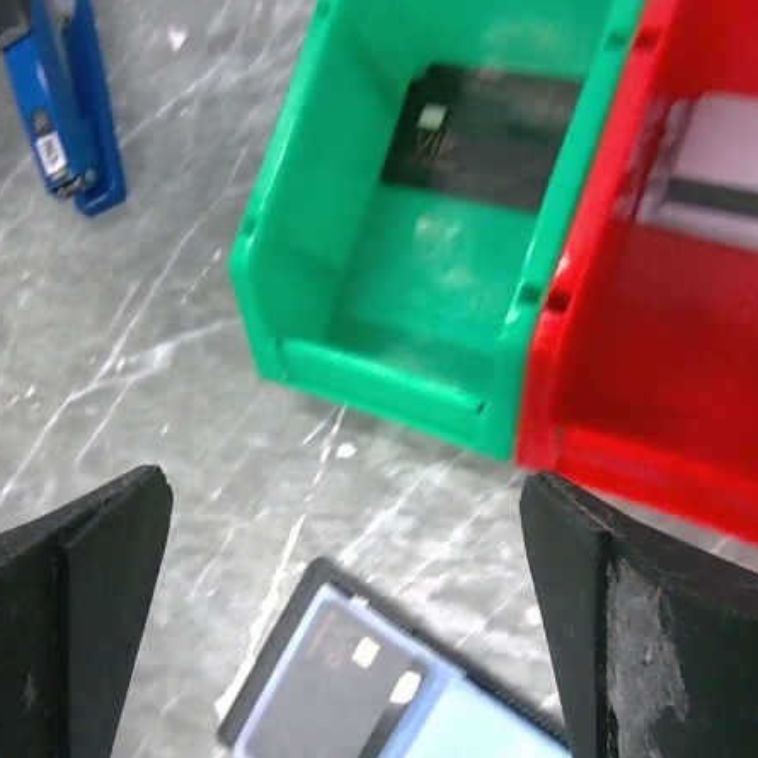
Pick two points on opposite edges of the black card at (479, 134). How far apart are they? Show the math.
Actual size ≈ 5.9 cm
Endpoints: (466, 198), (492, 72)
Size in pixels = √((492 − 466)² + (198 − 72)²) = 129 px
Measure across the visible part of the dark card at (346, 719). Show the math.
Actual size ≈ 5.5 cm
Endpoints: (282, 680), (386, 743)
Size in pixels = √((386 − 282)² + (743 − 680)²) = 122 px
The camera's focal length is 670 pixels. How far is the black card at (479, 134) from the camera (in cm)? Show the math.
Depth = focal length × actual size ÷ size in pixels = 670 × 5.9 ÷ 129 = 30.6 cm
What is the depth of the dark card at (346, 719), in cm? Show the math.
Depth = focal length × actual size ÷ size in pixels = 670 × 5.5 ÷ 122 = 30.2 cm
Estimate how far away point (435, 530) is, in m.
0.302
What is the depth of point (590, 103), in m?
0.220
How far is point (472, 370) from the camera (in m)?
0.302
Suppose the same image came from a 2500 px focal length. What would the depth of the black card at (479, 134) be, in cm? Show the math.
Depth = focal length × actual size ÷ size in pixels = 2500 × 5.9 ÷ 129 = 114.3 cm
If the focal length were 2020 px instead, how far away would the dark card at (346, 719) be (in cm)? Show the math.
Depth = focal length × actual size ÷ size in pixels = 2020 × 5.5 ÷ 122 = 91.1 cm
